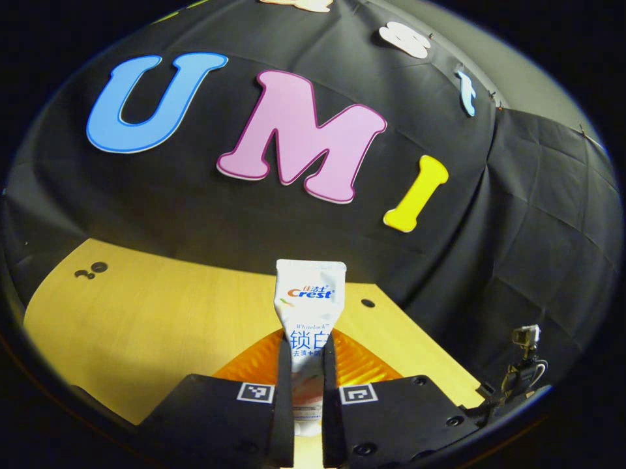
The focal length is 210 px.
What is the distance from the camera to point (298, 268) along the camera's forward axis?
0.465 ft

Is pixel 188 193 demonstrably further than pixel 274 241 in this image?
No

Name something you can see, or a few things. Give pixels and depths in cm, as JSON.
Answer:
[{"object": "desktop", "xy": [154, 325], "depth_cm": 29.1}]

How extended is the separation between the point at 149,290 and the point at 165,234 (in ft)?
0.581

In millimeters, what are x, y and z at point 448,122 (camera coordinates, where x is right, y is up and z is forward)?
(472, 449, 510)

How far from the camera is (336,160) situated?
19.25 inches

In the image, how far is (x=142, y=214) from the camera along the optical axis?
403 mm

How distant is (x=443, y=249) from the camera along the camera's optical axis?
80.1 cm

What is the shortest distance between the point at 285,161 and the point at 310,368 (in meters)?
0.458

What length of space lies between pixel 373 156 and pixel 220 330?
603 mm

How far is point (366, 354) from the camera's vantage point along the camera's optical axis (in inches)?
3.89

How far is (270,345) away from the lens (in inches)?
4.29

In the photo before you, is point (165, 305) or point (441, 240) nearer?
point (165, 305)

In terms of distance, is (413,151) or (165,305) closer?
(165,305)

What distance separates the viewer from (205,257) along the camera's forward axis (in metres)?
0.537

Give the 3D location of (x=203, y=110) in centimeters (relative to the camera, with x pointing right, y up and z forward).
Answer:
(-23.0, 30.2, 32.4)

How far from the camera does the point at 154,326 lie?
11.26 inches

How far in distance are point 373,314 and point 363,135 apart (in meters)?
0.592
